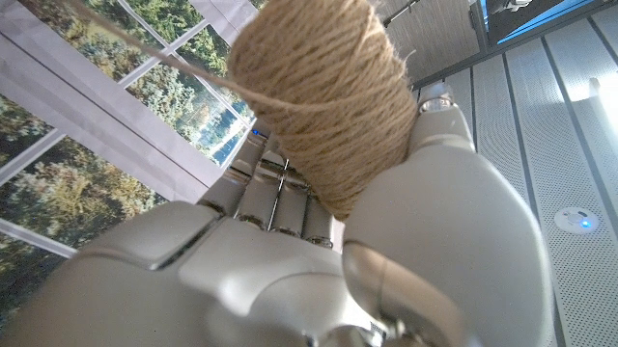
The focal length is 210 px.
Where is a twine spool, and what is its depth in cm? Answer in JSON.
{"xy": [312, 58], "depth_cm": 6.8}
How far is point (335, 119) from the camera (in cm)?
7.6
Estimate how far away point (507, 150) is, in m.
1.205
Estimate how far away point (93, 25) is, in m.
0.339
